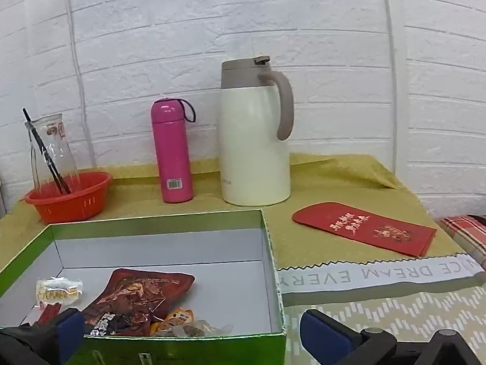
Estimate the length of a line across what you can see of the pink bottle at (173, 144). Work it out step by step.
Actual size: about 19.8 cm
Edges: (173, 99), (173, 202)
Size in the image = 202 - 99 = 103 px
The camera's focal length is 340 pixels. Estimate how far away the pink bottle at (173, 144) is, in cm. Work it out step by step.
Depth = focal length * actual size / size in the image = 340 * 19.8 / 103 = 65.4 cm
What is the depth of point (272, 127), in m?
0.539
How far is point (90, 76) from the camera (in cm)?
65.1
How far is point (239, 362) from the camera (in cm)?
20.9
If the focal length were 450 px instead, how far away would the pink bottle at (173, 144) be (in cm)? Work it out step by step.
Depth = focal length * actual size / size in the image = 450 * 19.8 / 103 = 86.5 cm
